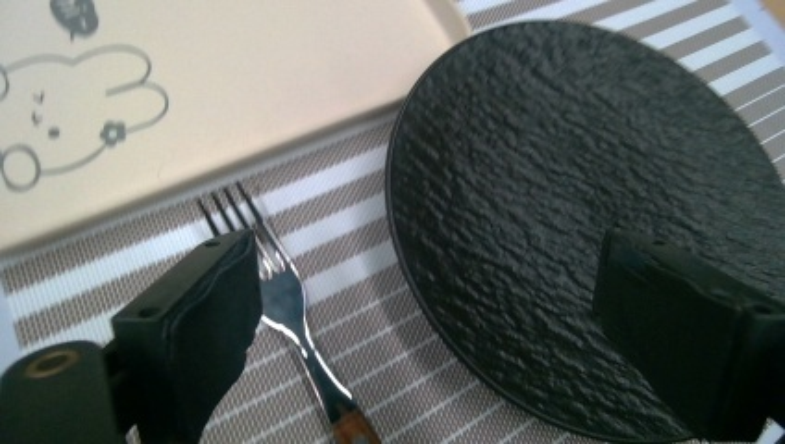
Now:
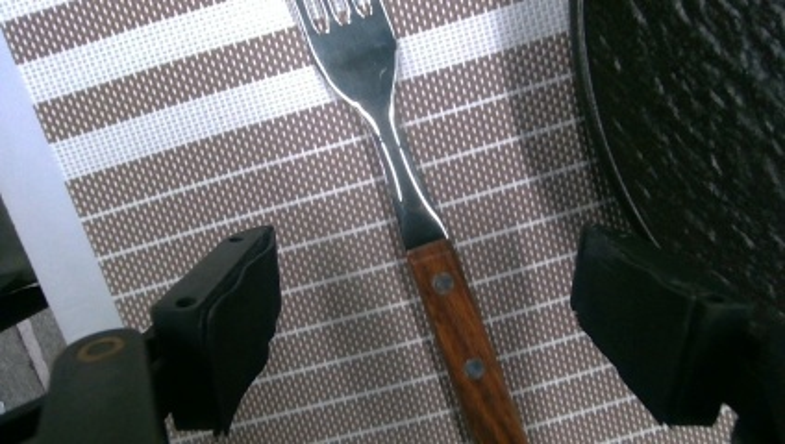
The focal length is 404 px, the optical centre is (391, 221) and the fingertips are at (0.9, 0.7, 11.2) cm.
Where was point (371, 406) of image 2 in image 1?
out of view
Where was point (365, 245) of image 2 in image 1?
[300, 429]
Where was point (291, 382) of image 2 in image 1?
out of view
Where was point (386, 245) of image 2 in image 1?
[316, 424]
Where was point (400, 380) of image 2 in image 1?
out of view
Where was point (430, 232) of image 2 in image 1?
[346, 405]
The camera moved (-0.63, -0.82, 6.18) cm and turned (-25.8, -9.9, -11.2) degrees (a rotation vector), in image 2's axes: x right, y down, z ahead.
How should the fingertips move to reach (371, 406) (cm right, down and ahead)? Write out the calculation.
In image 1: out of view, so can't triangulate
Depth by eye ~ 13.2 cm
Right of the camera = (x - centre x) * depth / focal length = (371 - 391) * 13.2 / 404 = -0.7 cm
Down from the camera = (y - centre y) * depth / focal length = (406 - 221) * 13.2 / 404 = 6.0 cm
From the fingertips = (right, down, depth) - fingertips = (-0.7, 6.0, 13.2) - (0.9, 0.7, 11.2) = (-1.6, 5.3, 2.0) cm
Between the fingers? no
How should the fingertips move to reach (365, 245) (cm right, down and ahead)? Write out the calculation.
In image 1: (300, 429)
Lens distortion: small, but there's too little parallax to triangulate reliably
Depth by eye ~ 12.2 cm
Right of the camera = (x - centre x) * depth / focal length = (365 - 391) * 12.2 / 404 = -0.8 cm
Down from the camera = (y - centre y) * depth / focal length = (245 - 221) * 12.2 / 404 = 0.7 cm
From the fingertips = (right, down, depth) - fingertips = (-0.8, 0.7, 12.2) - (0.9, 0.7, 11.2) = (-1.7, 0.0, 1.0) cm
Between the fingers? maybe
